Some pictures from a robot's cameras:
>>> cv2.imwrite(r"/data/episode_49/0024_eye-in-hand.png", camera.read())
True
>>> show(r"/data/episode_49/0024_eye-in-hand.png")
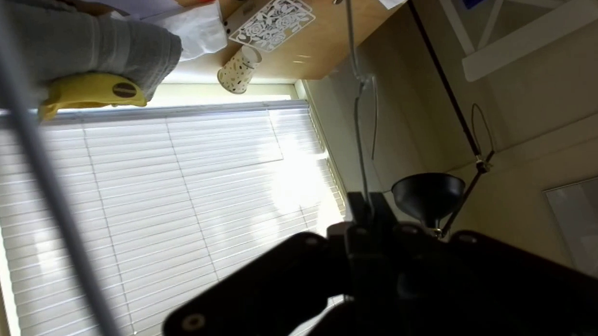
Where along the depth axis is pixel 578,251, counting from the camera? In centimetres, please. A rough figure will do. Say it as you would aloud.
One hundred thirty-seven centimetres.

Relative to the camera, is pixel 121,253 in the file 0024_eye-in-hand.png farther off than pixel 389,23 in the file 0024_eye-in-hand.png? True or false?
False.

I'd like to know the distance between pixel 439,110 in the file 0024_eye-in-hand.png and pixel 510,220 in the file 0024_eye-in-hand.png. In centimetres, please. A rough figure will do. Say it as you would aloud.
Fifty-eight centimetres.

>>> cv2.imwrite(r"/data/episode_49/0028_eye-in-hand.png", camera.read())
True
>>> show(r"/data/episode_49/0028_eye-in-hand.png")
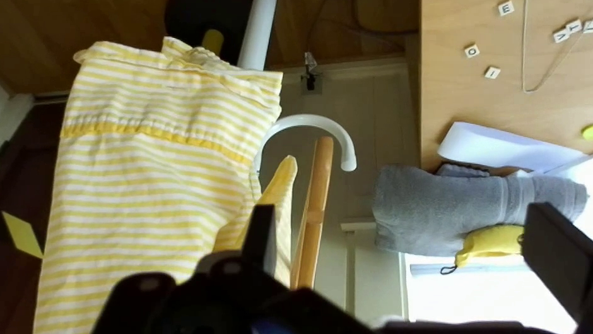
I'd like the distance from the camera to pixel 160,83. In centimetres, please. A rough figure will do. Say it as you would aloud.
Thirty-seven centimetres.

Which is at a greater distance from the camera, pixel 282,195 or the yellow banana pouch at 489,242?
The yellow banana pouch at 489,242.

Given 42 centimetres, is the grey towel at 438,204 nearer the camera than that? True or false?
False.

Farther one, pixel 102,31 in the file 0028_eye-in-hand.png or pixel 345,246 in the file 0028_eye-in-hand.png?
Pixel 102,31 in the file 0028_eye-in-hand.png.

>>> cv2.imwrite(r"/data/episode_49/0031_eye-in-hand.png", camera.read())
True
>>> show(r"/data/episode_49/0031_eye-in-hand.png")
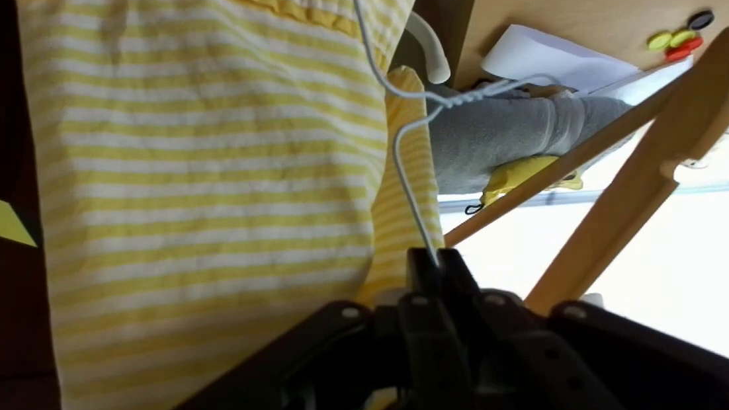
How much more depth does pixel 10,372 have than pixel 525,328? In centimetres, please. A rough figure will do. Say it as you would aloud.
Eighty-two centimetres.

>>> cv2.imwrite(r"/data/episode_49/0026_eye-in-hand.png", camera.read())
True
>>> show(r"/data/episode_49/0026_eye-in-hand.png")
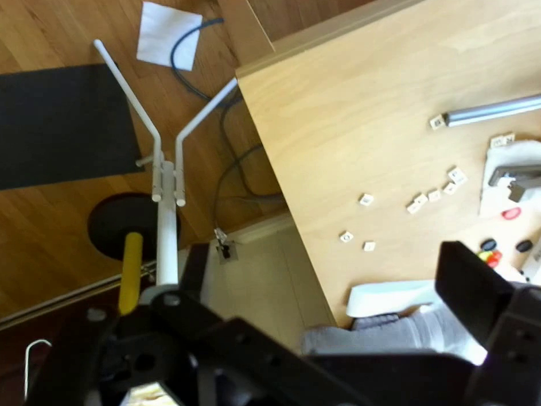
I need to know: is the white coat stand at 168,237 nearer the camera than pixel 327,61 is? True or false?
False.

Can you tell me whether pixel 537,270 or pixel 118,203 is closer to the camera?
Pixel 537,270.

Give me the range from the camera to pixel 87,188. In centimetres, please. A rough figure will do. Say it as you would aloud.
One hundred fifty centimetres.

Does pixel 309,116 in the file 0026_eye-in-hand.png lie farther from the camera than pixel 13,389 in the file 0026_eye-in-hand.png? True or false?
False.

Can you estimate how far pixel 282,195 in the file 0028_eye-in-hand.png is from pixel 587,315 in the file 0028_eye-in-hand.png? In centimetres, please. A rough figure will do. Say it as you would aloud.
Thirty-two centimetres.

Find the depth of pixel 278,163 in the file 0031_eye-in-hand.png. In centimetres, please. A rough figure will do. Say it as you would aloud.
Fifteen centimetres.

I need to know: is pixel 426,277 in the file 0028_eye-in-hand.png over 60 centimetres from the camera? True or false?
True.

